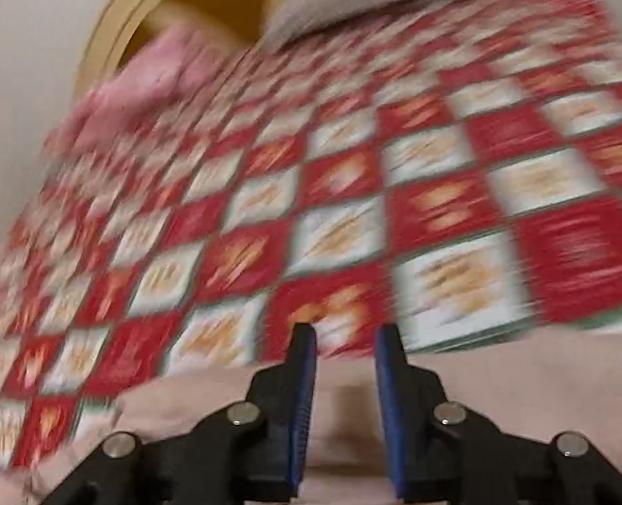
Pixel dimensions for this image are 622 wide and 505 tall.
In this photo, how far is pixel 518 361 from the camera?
168 millimetres

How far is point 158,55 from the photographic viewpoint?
1136 mm

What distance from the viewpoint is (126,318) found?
1.205 ft

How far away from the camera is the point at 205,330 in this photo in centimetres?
31.2

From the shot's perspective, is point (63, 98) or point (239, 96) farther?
point (63, 98)

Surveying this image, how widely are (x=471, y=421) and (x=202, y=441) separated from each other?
53mm

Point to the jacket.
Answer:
(617, 431)

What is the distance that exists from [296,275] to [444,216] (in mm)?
125

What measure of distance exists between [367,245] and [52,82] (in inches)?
69.04

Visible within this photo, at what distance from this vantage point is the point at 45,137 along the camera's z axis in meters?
1.553

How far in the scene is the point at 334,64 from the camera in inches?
29.23

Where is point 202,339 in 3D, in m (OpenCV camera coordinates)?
(-0.085, 0.069, 0.305)

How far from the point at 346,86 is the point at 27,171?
184.3 cm

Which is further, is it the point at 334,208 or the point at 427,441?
the point at 334,208

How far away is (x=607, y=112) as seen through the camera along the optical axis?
0.314 metres

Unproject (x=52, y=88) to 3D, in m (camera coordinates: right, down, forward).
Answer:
(-1.150, -0.696, 1.406)

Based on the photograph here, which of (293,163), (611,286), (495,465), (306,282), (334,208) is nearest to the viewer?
(495,465)

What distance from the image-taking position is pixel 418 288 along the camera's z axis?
0.265m
